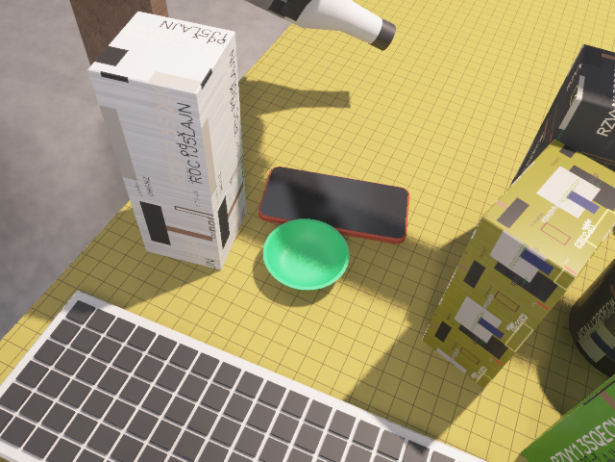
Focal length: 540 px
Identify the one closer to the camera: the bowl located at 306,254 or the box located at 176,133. the box
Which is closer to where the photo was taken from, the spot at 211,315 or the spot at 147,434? the spot at 147,434
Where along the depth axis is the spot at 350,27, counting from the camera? ~22.3 inches
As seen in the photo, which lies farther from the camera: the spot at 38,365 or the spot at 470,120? the spot at 470,120
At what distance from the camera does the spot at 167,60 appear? ~13.8 inches
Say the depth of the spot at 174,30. ~14.6 inches
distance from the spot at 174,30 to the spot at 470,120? ~15.3 inches
